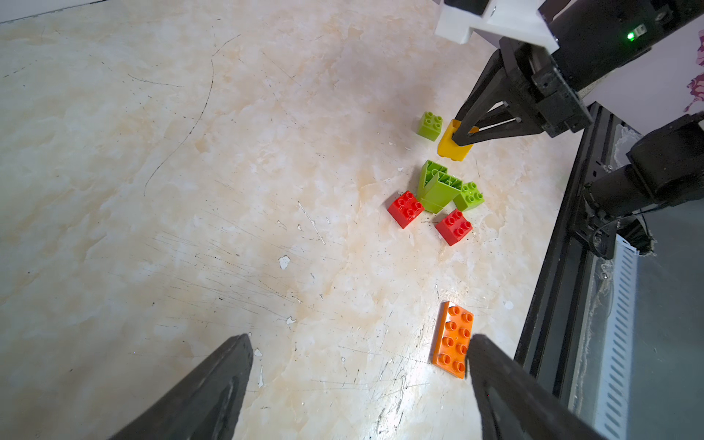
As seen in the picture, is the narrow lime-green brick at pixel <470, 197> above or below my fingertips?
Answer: above
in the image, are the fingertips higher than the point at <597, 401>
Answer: yes
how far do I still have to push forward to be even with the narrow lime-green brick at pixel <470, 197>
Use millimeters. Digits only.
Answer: 245
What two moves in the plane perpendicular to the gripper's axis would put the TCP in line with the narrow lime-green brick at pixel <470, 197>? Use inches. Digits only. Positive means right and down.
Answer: +6.3, +1.9
